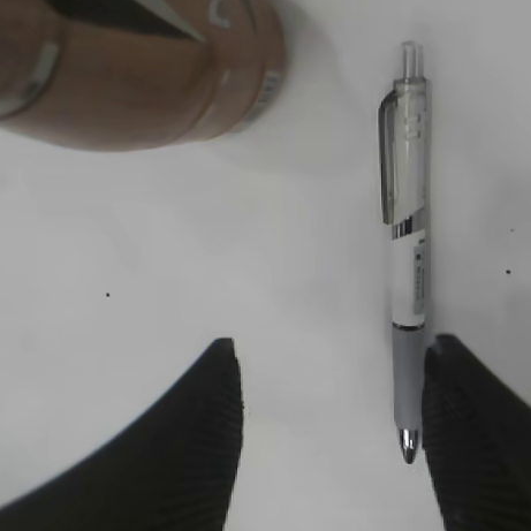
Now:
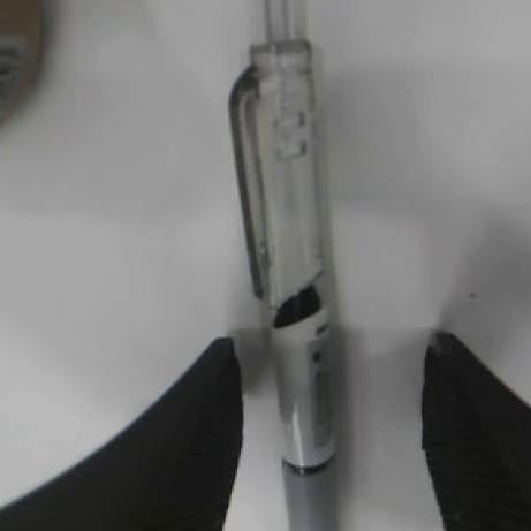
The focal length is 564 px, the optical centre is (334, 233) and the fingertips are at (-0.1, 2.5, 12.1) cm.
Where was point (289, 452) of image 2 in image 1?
[396, 315]
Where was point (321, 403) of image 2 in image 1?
[419, 287]
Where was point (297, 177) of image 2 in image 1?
[414, 150]
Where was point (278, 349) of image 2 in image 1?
[394, 253]
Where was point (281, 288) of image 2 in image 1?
[399, 216]
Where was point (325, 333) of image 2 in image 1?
[423, 244]
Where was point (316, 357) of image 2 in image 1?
[418, 257]
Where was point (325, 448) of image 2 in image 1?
[420, 316]
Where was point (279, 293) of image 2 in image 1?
[397, 219]
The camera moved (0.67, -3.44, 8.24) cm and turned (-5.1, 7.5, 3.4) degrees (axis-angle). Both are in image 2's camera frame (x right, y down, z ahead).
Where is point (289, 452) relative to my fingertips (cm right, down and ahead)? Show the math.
In image 1: (396, 315)
Lens distortion: small
Without the rotation = (396, 315) rotated by (5.1, -7.5, -3.4) degrees = (325, 262)
Parallax in y = 262 - 452 = -190 px
Pixels from centre = 262 - 233 = 29 px
Depth = (focal length × move down - pixels from centre × move ahead) / parallax = (564 × (-3.44) - 29 × 8.24) / (-190) = (-1940.16 - 238.96) / (-190) = -2179.12 / (-190) = 11.5 cm
Right of the camera = (x - centre x) × depth / focal length = (289 - 334) × 11.5 / 564 = -0.9 cm
Down from the camera = (y - centre y) × depth / focal length = (452 - 233) × 11.5 / 564 = 4.5 cm
From the fingertips = (right, down, depth) - fingertips = (-0.9, 4.5, 11.5) - (-0.1, 2.5, 12.1) = (-0.8, 2.0, -0.6) cm
Between the fingers? maybe
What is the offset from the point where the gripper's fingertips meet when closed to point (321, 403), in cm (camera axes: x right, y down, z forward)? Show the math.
In image 1: (419, 287)
Lens distortion: small
Without the rotation = (419, 287) rotated by (5.1, -7.5, -3.4) degrees = (346, 233)
Parallax in y = 233 - 403 = -170 px
Pixels from centre = 233 - 233 = 0 px
Depth = (focal length × move down - pixels from centre × move ahead) / parallax = (564 × (-3.44) - 0 × 8.24) / (-170) = (-1940.16 - 0) / (-170) = -1940.16 / (-170) = 11.4 cm
Right of the camera = (x - centre x) × depth / focal length = (321 - 334) × 11.4 / 564 = -0.3 cm
Down from the camera = (y - centre y) × depth / focal length = (403 - 233) × 11.4 / 564 = 3.4 cm
From the fingertips = (right, down, depth) - fingertips = (-0.3, 3.4, 11.4) - (-0.1, 2.5, 12.1) = (-0.2, 0.9, -0.7) cm
Between the fingers? yes
